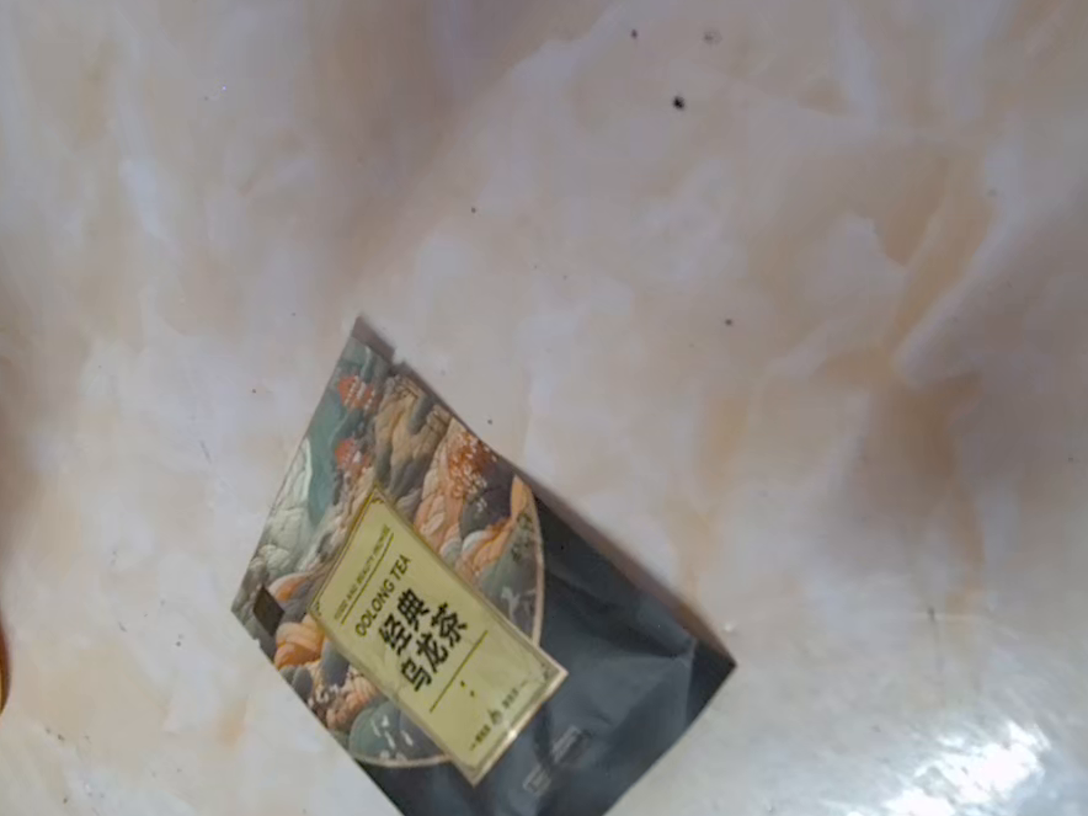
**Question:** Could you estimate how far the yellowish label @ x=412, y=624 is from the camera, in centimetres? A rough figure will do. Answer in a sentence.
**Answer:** In camera coordinates, the yellowish label @ x=412, y=624 has a depth of 17 centimetres.

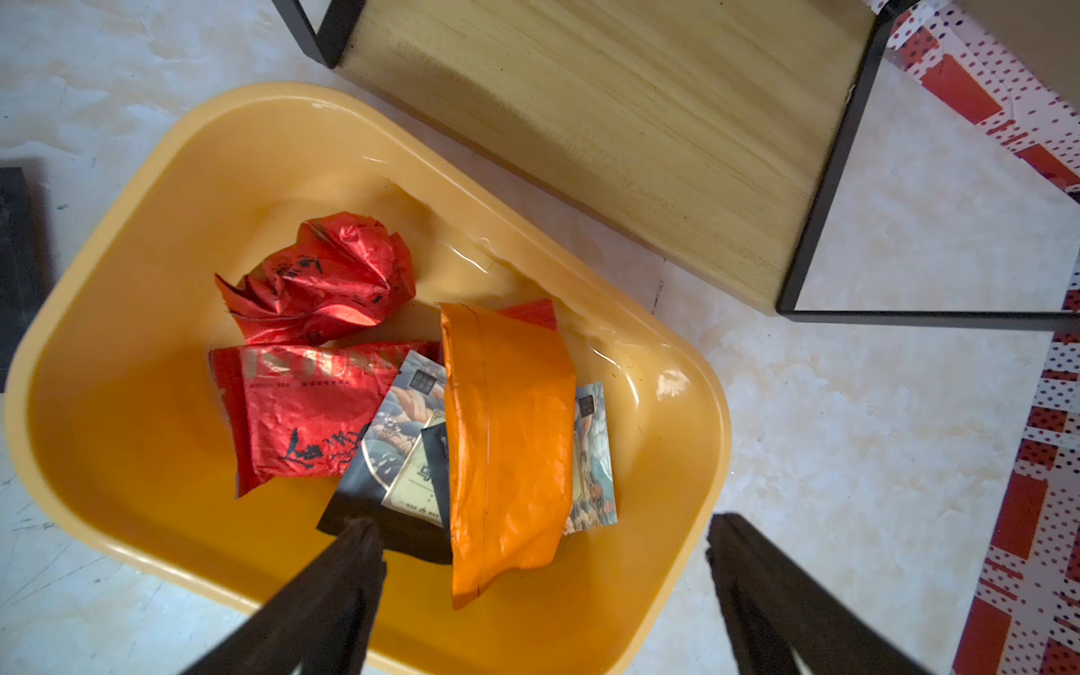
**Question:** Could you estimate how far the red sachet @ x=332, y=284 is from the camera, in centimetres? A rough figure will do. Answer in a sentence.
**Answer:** In camera coordinates, the red sachet @ x=332, y=284 has a depth of 15 centimetres.

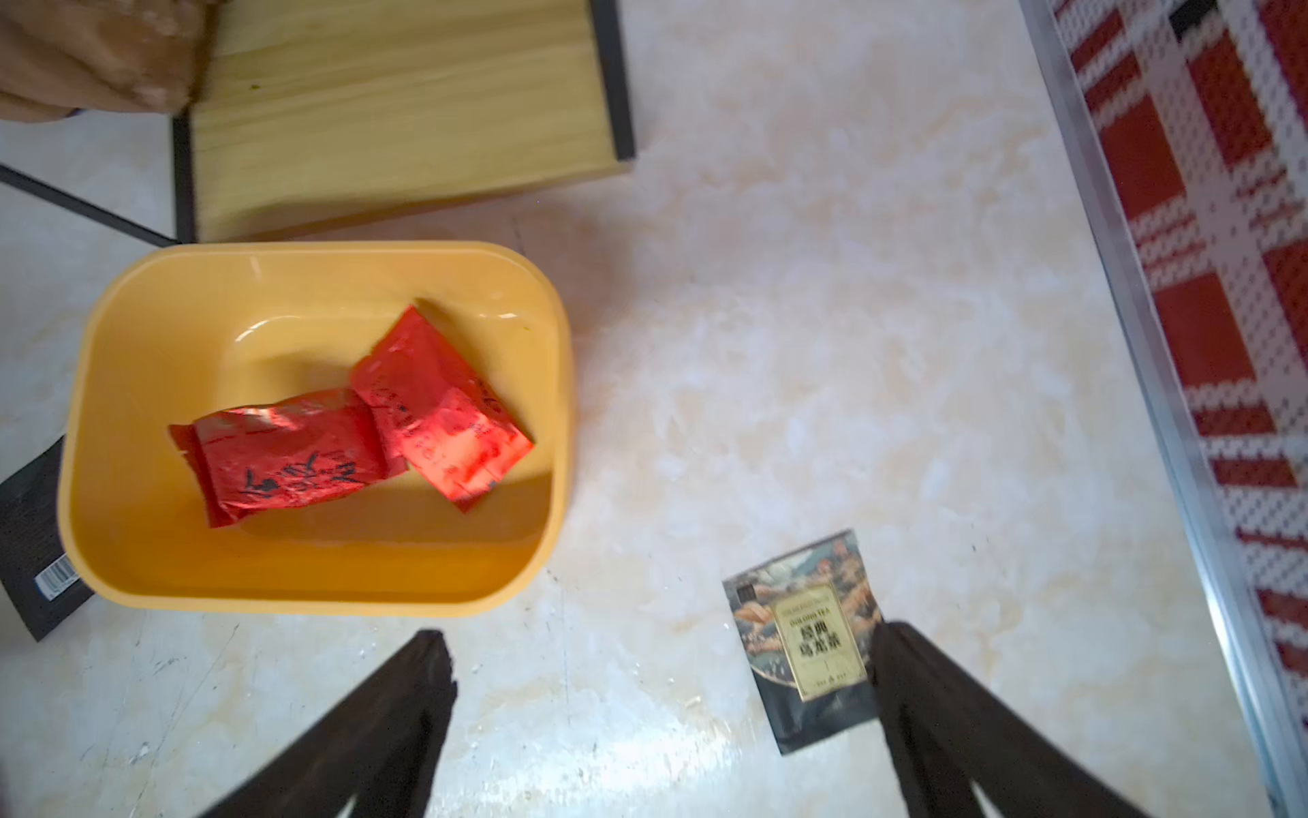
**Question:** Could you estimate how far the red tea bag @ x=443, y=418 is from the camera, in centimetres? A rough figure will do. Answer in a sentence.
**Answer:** In camera coordinates, the red tea bag @ x=443, y=418 has a depth of 26 centimetres.

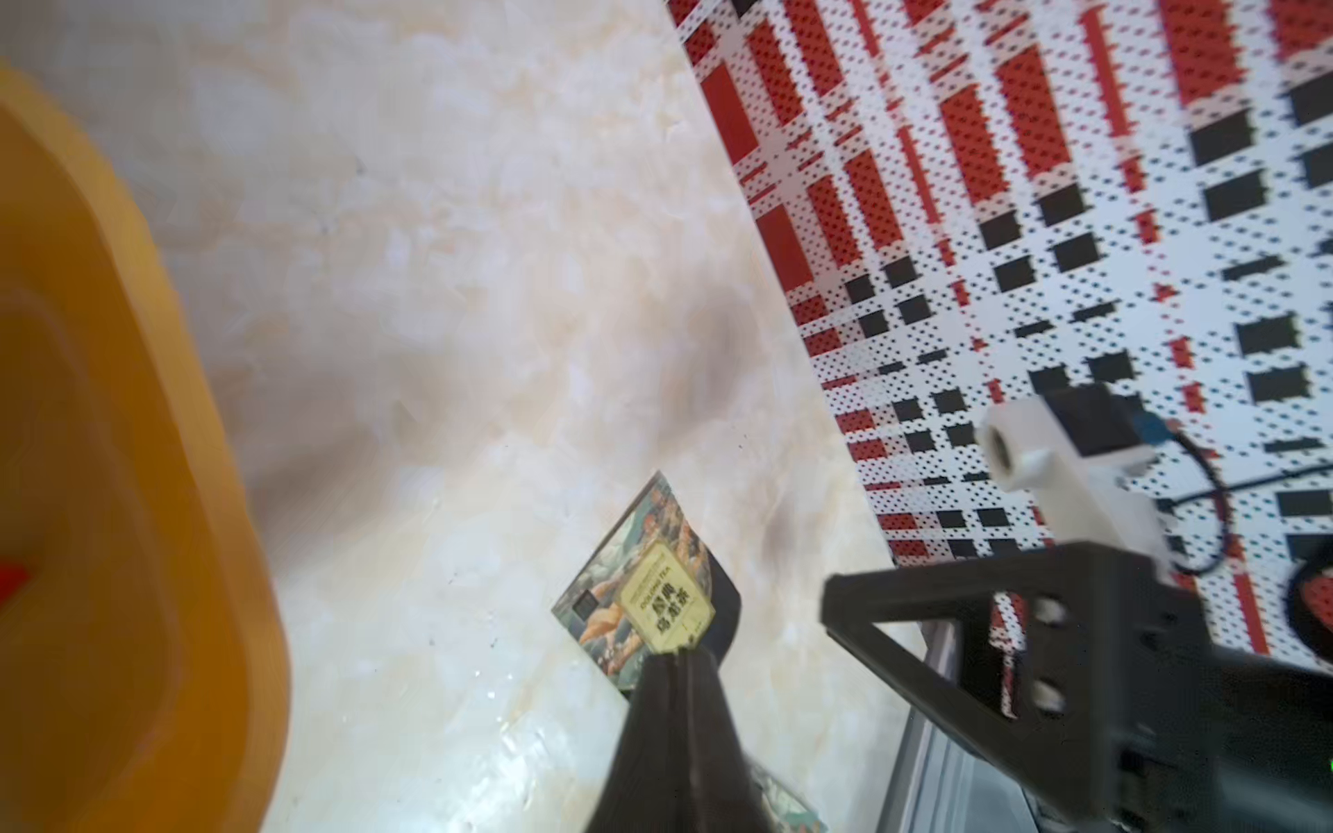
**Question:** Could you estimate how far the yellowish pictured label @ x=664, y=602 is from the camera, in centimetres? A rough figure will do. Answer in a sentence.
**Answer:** In camera coordinates, the yellowish pictured label @ x=664, y=602 has a depth of 23 centimetres.

